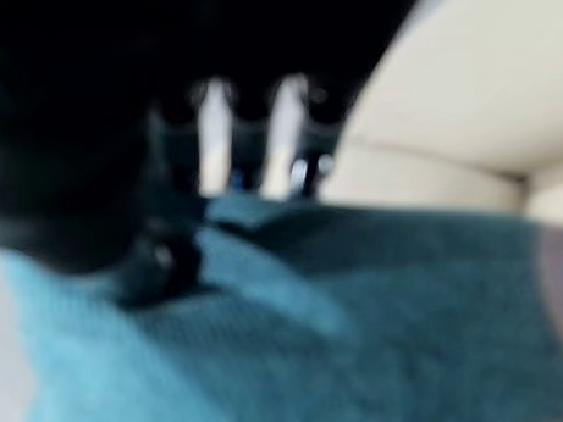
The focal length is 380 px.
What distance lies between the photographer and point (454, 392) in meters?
0.092

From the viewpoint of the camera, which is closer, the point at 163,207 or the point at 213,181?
the point at 163,207

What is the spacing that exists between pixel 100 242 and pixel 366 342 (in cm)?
6.3

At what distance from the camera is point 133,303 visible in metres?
0.085

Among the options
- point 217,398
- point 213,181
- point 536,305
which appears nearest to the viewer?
point 217,398

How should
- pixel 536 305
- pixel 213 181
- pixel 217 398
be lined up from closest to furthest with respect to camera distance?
pixel 217 398, pixel 536 305, pixel 213 181

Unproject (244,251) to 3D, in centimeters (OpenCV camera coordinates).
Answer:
(-0.9, 1.0, 9.4)

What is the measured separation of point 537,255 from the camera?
0.372 ft

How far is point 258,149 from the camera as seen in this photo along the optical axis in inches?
4.53

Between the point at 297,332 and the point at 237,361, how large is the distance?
16mm

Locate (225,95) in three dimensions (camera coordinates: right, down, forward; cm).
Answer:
(-1.3, -2.6, 9.0)

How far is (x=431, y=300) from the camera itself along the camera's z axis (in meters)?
0.098

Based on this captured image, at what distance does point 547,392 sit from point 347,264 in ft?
0.188

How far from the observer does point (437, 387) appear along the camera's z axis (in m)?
0.091

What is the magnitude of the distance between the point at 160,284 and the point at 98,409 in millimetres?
35

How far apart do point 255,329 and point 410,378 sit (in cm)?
3.7

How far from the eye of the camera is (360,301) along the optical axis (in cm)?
9.3

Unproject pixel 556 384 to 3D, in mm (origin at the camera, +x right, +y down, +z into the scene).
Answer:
(67, 43, 101)

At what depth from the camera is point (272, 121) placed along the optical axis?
0.361 feet

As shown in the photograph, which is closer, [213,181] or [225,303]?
[225,303]

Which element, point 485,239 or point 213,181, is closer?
point 485,239

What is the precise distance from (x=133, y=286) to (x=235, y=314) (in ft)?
0.079

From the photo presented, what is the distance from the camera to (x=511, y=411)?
0.313 feet
